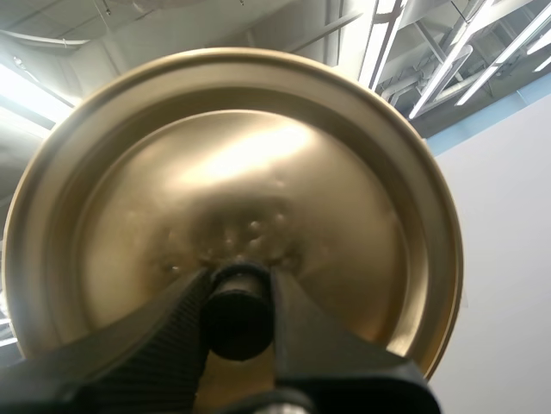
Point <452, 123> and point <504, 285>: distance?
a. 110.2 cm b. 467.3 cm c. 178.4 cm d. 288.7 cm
b
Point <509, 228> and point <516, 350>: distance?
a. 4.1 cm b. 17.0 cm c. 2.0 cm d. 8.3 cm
b
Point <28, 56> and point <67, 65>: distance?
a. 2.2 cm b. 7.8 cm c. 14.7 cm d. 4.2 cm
c
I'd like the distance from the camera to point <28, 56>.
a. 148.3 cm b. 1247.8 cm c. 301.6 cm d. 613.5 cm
a
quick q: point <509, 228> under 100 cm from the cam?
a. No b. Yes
b
